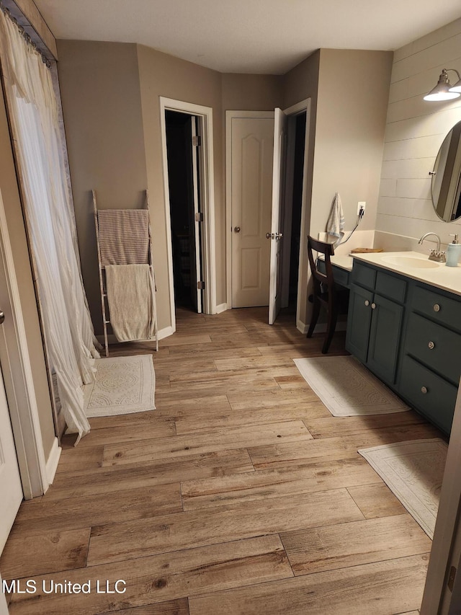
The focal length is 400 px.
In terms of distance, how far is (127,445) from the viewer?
2.33m

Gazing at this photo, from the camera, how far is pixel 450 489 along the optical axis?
102 cm

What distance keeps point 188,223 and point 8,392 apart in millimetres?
3894

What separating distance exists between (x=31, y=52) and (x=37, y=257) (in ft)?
4.15

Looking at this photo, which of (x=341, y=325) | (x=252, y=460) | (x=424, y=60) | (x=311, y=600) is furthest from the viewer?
(x=341, y=325)

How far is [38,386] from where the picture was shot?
1971mm

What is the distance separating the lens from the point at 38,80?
7.83 ft

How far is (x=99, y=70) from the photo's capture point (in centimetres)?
320

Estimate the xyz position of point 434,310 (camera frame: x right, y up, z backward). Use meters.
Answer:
(1.17, -0.02, -2.29)

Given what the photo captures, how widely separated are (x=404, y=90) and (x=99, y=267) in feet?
9.65

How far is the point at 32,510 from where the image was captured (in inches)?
73.4

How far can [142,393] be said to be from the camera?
2.89 m

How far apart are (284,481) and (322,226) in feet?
7.83

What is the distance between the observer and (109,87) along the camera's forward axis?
325 centimetres

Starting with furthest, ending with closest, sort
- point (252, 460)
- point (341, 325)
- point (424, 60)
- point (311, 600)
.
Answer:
point (341, 325) → point (424, 60) → point (252, 460) → point (311, 600)

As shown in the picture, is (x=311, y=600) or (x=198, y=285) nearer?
(x=311, y=600)

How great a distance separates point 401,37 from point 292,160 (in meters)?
1.58

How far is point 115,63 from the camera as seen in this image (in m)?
3.21

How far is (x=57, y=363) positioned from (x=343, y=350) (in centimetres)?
240

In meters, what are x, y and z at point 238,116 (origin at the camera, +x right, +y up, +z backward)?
(0.09, 2.03, -4.25)

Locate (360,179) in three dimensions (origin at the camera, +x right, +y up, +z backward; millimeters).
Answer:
(1178, 1162, -3621)

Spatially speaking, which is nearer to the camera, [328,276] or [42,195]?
[42,195]

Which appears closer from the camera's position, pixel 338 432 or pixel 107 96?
pixel 338 432
